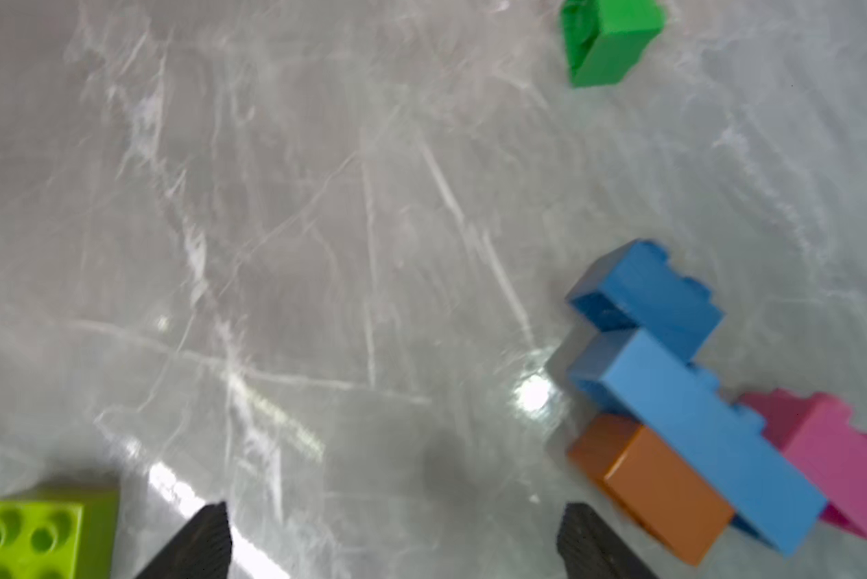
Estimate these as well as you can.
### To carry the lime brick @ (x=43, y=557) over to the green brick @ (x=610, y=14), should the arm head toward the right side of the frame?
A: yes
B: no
A

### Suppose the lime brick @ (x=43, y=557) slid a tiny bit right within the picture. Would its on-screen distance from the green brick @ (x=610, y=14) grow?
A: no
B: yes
A

